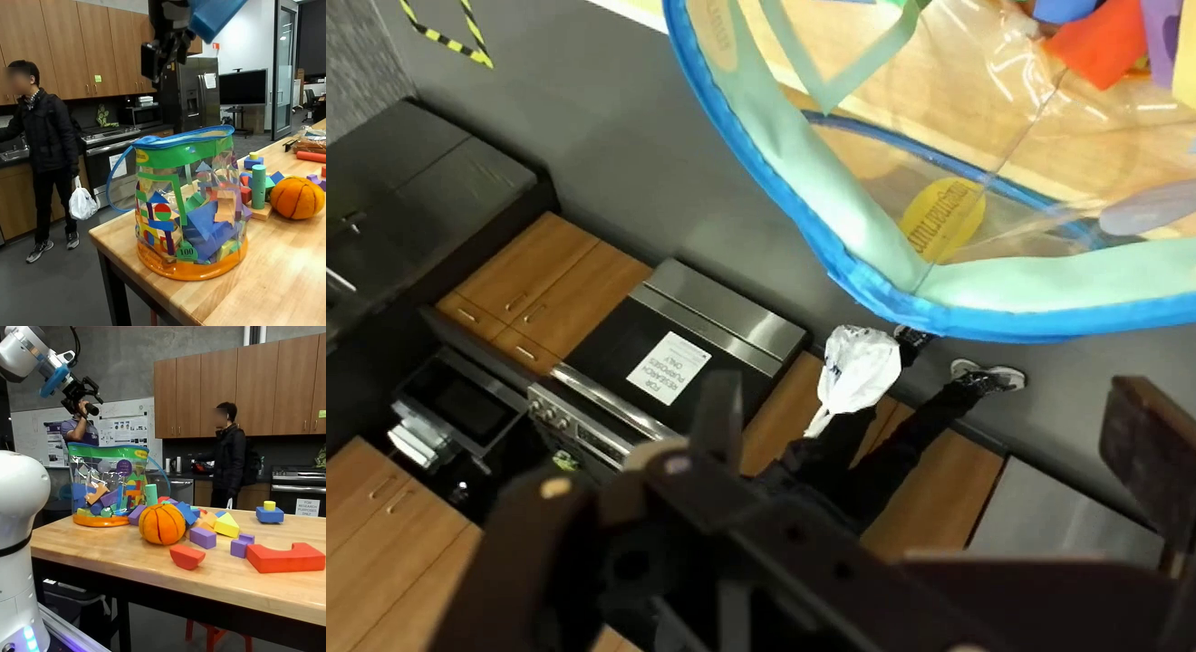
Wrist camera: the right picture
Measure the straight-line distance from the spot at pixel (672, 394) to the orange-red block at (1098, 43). about 2.25 m
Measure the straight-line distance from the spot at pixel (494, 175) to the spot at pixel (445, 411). about 1.07 m
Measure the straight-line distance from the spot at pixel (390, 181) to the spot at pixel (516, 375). about 1.12 m
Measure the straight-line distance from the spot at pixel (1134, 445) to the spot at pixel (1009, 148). about 0.49 m
